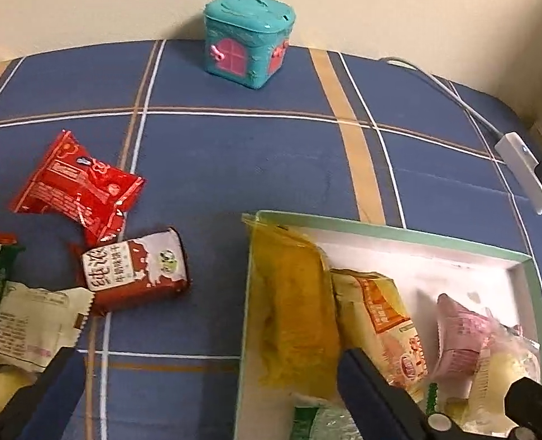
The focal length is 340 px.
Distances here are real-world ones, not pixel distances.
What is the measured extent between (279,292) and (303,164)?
0.145m

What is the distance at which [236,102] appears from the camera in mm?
338

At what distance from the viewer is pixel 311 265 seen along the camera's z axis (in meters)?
0.203

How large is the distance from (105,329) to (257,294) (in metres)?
0.104

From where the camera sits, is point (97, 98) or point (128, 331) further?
point (97, 98)

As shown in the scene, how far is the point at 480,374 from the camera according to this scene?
0.615ft

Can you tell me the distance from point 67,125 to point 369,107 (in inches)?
12.87

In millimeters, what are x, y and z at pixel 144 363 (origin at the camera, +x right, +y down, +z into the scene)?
(-79, 91, 194)

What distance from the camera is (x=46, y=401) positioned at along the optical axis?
0.067 metres

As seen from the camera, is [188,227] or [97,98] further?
[97,98]

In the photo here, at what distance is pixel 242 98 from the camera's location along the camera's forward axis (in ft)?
1.127

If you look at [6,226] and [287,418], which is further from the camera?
[6,226]

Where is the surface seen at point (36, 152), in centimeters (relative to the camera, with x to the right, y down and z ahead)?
(-21.6, -7.1, 26.4)

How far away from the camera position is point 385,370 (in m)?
0.179

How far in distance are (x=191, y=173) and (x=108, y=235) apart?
0.287 ft

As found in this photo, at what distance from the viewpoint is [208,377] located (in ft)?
0.651

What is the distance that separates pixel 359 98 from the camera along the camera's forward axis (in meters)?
0.384

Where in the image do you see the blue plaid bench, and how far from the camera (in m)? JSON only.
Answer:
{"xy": [211, 165], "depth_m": 0.286}
